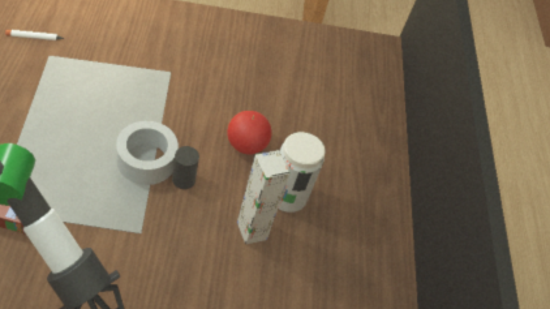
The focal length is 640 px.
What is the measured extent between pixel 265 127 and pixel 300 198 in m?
0.15

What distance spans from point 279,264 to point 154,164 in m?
0.27

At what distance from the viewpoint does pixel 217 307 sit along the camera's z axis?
3.376ft

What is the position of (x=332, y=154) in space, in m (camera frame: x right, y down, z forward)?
(0.107, 0.000, 1.266)

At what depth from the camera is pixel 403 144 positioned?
1.31 m

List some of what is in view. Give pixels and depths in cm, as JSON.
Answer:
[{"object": "cylinder", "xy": [185, 167], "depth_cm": 109.8}, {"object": "box", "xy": [262, 196], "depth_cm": 99.5}, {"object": "jar", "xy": [301, 167], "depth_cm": 106.1}]

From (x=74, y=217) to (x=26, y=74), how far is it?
1.187 ft

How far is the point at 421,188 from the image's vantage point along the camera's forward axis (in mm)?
1189

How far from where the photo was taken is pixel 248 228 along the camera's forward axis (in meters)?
1.08

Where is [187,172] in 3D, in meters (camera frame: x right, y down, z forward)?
(-0.153, 0.032, 1.111)

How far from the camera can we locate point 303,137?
3.558ft

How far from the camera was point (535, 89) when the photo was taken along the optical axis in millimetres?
2648

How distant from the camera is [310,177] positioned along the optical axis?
108.5 cm

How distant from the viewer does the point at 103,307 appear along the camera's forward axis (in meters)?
0.85
